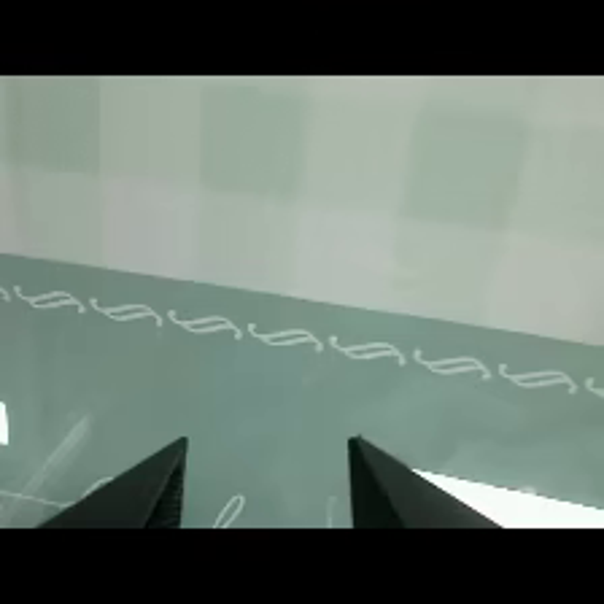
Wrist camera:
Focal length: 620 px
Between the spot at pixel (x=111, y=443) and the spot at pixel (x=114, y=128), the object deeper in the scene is the spot at pixel (x=111, y=443).
